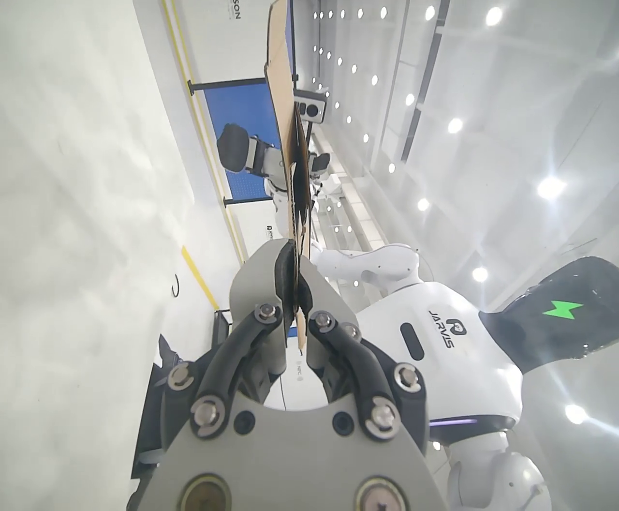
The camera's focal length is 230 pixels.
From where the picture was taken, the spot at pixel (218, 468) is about 1.9 inches away.
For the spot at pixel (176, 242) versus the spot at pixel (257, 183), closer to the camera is the spot at pixel (176, 242).
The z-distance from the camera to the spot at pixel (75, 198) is 9.5 inches.
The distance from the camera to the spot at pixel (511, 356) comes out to 17.0 inches.
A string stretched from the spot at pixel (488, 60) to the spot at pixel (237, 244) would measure 187.5 inches.
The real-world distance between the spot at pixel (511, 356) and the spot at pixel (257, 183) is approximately 127.3 inches.
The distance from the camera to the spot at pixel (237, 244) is 154.5 inches.
